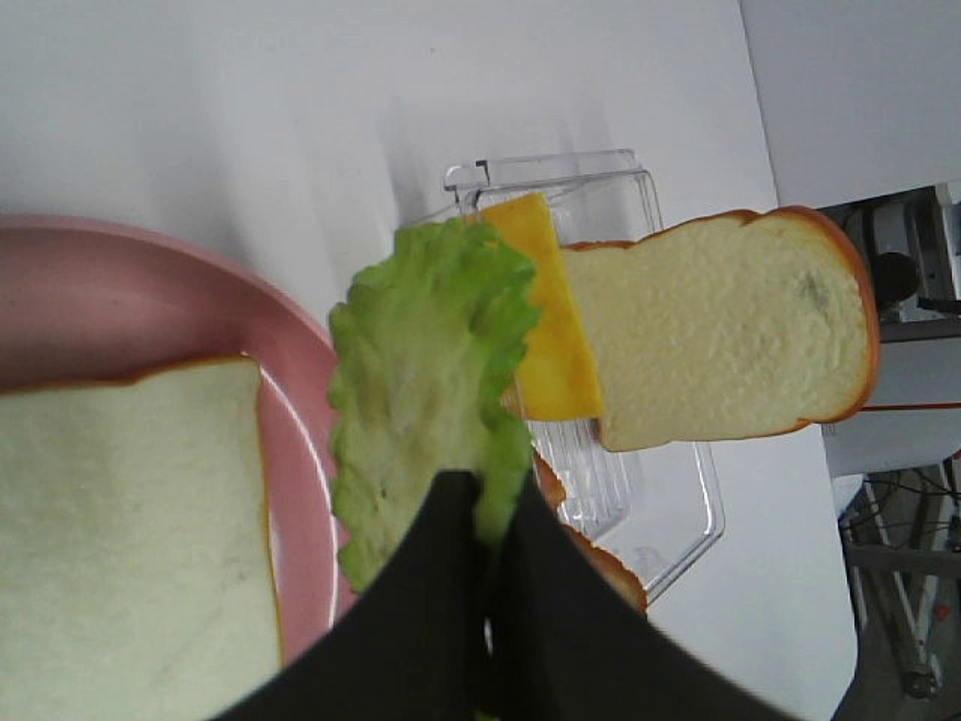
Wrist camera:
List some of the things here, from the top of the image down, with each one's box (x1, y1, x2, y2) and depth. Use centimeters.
clear plastic container: [434, 149, 724, 601]; 42.1 cm
yellow cheese slice: [482, 194, 604, 421]; 26.0 cm
white bread slice: [563, 207, 880, 451]; 32.8 cm
pink plate: [0, 216, 350, 662]; 20.7 cm
white bread slice: [0, 357, 281, 721]; 19.5 cm

